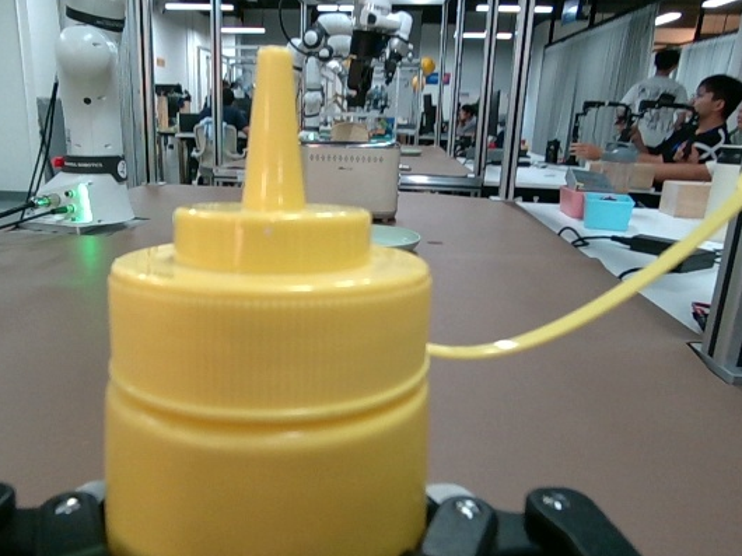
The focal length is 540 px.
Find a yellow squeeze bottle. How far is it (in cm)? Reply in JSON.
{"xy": [268, 391], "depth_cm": 7.7}
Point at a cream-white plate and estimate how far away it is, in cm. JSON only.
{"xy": [410, 238], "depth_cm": 100.7}
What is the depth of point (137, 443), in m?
0.084
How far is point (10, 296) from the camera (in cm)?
71.0
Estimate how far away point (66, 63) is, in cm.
101.4
